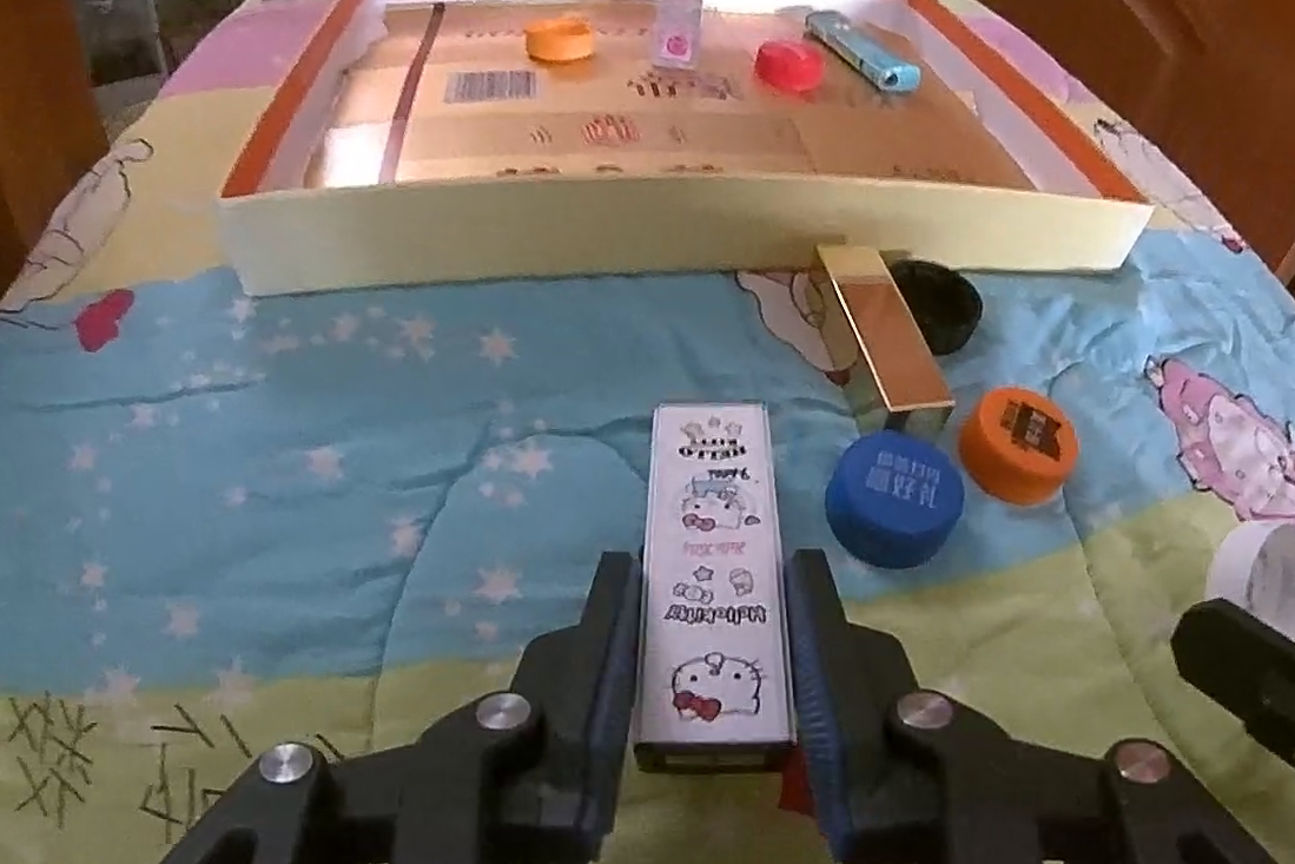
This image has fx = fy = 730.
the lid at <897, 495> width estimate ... 28 mm
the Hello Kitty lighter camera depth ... 113 mm
